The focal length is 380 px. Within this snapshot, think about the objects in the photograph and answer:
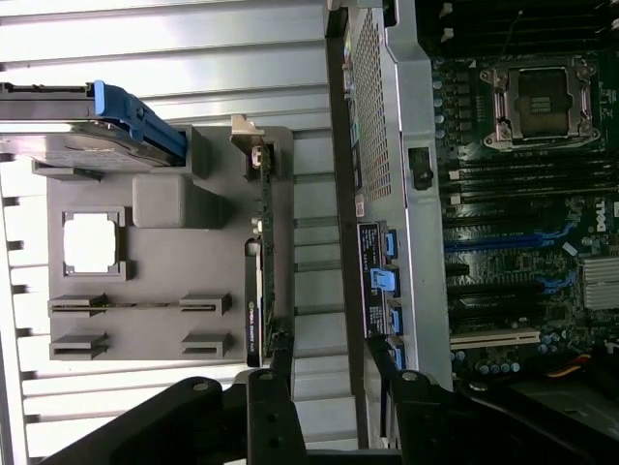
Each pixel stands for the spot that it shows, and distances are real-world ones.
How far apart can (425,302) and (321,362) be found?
0.20 metres

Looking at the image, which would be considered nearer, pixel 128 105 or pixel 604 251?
pixel 128 105

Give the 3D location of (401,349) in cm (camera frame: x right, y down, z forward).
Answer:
(4.9, 5.9, 20.0)

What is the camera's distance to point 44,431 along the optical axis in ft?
1.15

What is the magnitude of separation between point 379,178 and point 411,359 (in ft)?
0.34

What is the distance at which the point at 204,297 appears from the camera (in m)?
0.32

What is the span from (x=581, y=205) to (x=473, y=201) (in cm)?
9.8

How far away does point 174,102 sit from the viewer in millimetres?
341

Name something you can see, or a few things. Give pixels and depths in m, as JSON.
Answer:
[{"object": "gpu", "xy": [264, 232], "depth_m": 0.265}]

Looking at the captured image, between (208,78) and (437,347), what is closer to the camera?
(437,347)

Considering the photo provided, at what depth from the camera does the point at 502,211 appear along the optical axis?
0.33 meters

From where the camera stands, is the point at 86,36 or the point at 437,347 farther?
the point at 86,36

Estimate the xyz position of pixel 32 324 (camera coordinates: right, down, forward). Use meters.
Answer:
(-0.254, 0.080, 0.346)

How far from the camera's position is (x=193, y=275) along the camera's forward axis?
13.32 inches

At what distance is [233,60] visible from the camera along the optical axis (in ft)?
1.12

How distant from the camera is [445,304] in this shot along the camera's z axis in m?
0.18

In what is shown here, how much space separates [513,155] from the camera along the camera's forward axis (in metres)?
0.33

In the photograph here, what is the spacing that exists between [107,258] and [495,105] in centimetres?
35.5
